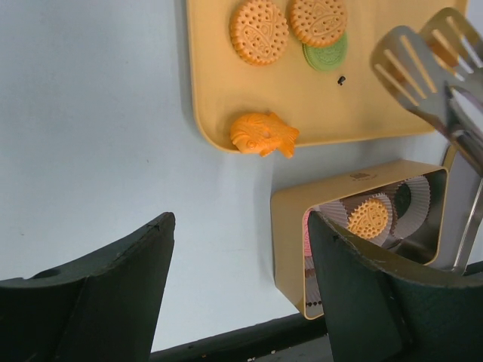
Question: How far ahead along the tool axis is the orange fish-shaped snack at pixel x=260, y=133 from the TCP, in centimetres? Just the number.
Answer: 9.3

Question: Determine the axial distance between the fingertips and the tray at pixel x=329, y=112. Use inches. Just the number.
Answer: 5.9

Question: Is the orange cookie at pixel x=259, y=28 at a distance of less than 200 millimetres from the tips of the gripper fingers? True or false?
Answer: True.

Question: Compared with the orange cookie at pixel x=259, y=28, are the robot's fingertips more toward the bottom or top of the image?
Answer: Bottom.

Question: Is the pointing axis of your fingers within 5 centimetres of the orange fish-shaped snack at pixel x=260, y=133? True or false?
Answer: True.

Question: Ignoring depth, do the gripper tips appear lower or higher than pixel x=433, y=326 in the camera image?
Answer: Higher.

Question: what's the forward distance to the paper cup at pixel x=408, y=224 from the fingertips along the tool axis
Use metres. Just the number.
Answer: 0.100

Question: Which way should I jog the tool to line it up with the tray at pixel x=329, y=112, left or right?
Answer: right

